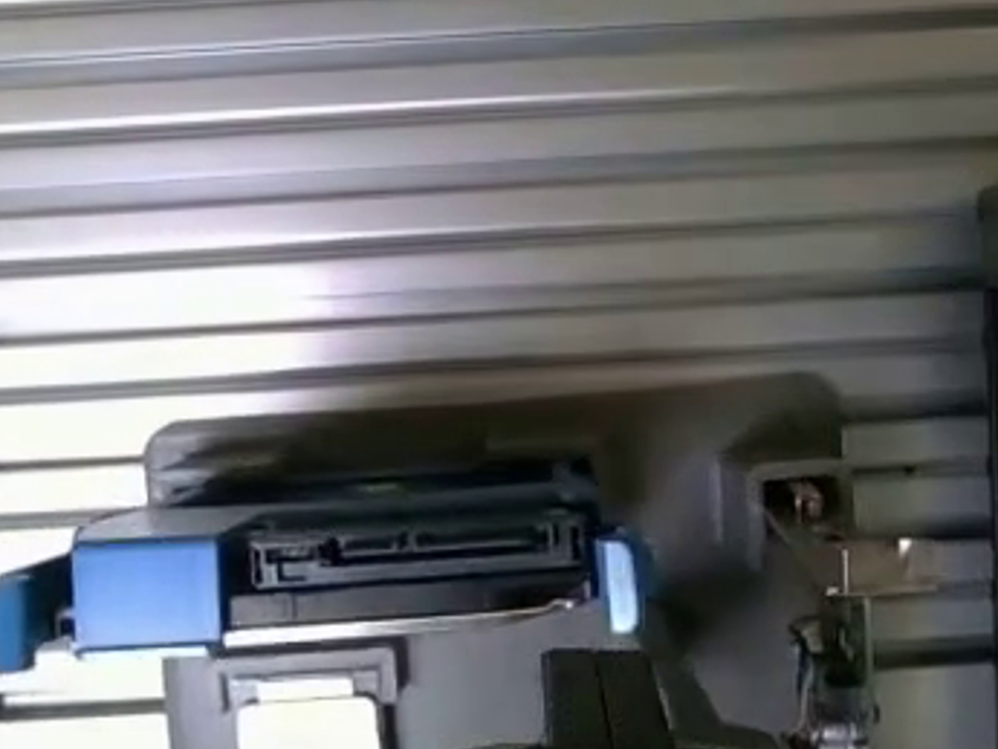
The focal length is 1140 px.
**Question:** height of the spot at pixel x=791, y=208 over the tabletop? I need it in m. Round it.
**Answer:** 0.00 metres

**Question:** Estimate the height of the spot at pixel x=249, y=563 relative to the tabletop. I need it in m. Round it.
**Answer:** 0.15 metres

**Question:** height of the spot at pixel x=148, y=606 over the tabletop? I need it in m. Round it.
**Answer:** 0.16 metres

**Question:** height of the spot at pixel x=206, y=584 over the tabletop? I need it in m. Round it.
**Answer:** 0.16 metres

